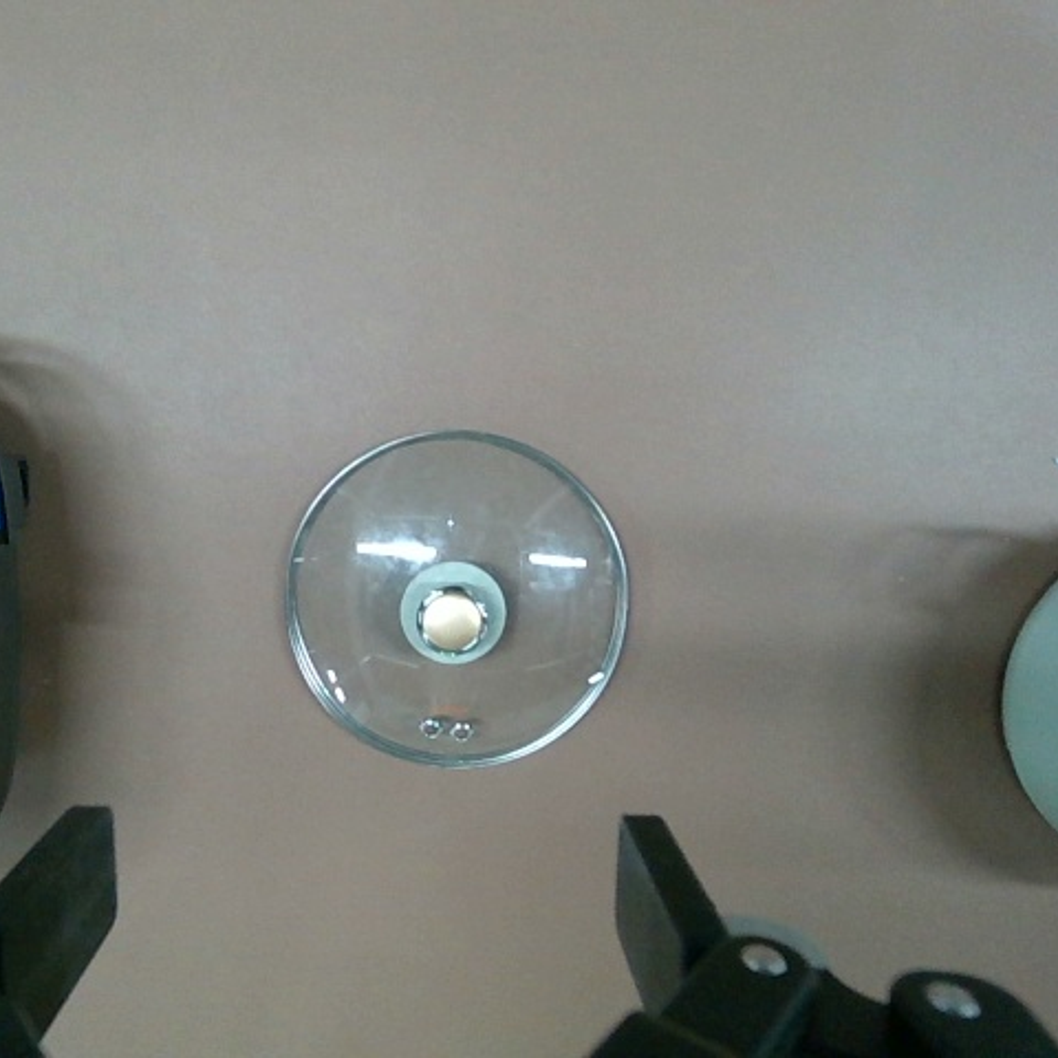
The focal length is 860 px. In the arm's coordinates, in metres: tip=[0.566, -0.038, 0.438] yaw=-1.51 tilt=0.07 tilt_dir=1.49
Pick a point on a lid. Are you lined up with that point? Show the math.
Lid: pixel (461, 589)
Spot straight below the gripper: (448, 579)
Gap right in the picture ≈ 0.010 m
Gap up in the picture ≈ -0.007 m
Picture right, in the arm's axes = (cos(yaw), sin(yaw)) = (cos(-1.51), sin(-1.51)) = (0.061, -0.998)
Picture up, in the arm's axes = (-sin(yaw), cos(yaw)) = (0.998, 0.061)
Move = gap right * picture right + gap up * picture up = 0.010 * (0.061, -0.998) + (-0.007) * (0.998, 0.061) = (-0.006, -0.010) m
Goal = tip + move = (0.566, -0.038) + (-0.006, -0.010) = (0.560, -0.048) m
Distance to move = sqrt((-0.006)^2 + (-0.010)^2) = 0.012 m
Lined up (within 0.02 m)? 0.012 < 0.02, so yes
